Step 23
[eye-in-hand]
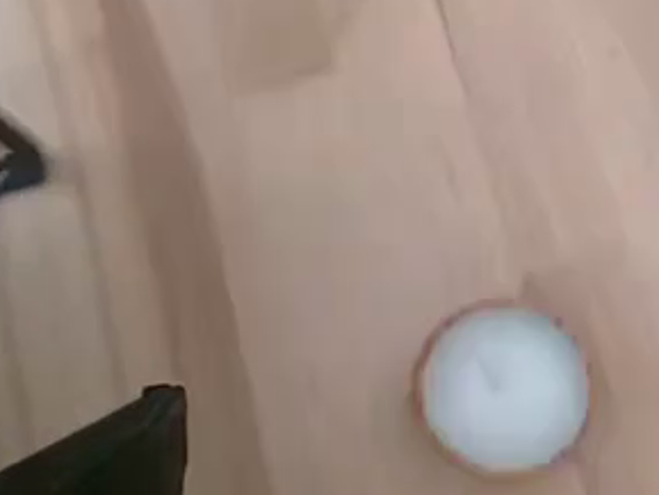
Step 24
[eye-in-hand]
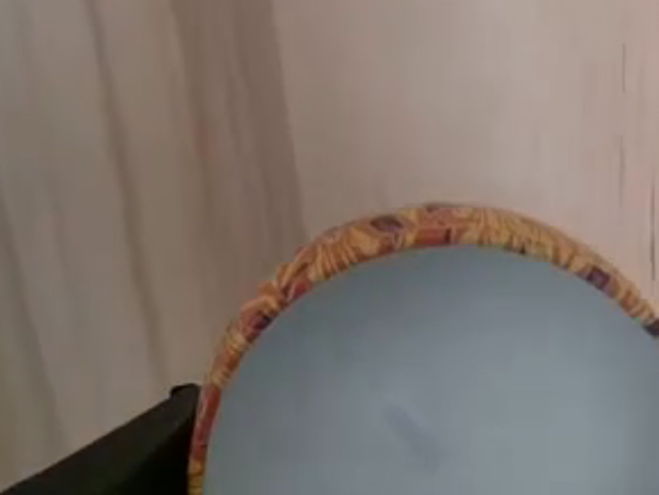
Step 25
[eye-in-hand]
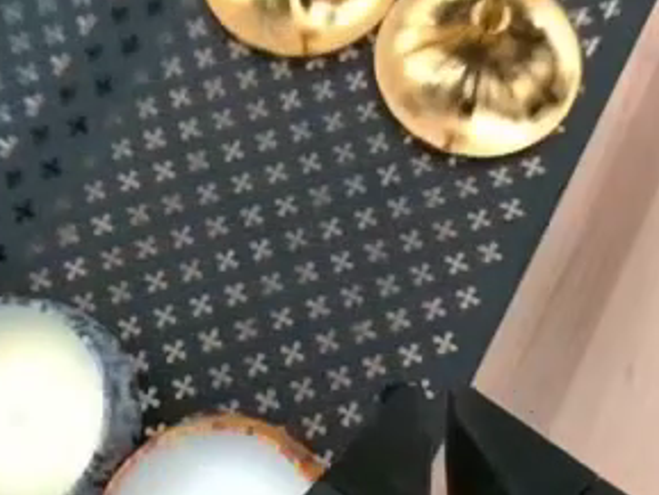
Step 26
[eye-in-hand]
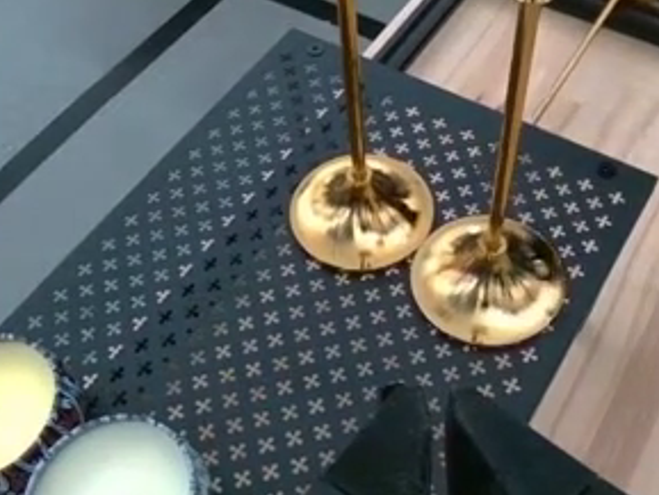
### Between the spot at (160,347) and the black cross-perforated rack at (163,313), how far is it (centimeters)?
1.7 cm

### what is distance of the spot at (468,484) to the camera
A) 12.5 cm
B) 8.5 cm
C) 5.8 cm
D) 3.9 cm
B) 8.5 cm

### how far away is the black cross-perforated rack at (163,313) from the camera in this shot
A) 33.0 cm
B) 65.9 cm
A) 33.0 cm

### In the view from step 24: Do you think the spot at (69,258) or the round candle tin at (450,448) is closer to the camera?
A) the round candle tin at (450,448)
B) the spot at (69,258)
A) the round candle tin at (450,448)

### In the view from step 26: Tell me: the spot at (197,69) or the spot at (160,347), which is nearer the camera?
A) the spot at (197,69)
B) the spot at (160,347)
B) the spot at (160,347)

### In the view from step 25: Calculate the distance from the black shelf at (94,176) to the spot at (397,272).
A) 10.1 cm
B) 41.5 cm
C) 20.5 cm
A) 10.1 cm

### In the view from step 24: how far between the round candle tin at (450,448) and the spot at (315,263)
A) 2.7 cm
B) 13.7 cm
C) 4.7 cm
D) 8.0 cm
A) 2.7 cm

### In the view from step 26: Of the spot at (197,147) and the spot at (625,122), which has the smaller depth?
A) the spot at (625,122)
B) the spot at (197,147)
B) the spot at (197,147)

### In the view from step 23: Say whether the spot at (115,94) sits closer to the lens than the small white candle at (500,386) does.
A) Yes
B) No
B) No

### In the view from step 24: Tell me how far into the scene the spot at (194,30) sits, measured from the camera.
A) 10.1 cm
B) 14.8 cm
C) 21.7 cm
C) 21.7 cm

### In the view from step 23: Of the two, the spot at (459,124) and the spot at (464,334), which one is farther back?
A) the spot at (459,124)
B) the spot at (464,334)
A) the spot at (459,124)

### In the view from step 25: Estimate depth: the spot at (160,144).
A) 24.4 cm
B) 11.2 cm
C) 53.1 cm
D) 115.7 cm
A) 24.4 cm

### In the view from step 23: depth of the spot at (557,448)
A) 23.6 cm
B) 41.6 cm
A) 23.6 cm

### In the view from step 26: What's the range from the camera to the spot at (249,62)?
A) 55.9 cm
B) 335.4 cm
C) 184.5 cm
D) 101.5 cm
C) 184.5 cm

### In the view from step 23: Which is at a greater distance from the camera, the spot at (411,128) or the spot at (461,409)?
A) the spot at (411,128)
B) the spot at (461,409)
A) the spot at (411,128)

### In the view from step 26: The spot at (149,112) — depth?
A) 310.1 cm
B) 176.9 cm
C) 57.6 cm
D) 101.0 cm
B) 176.9 cm

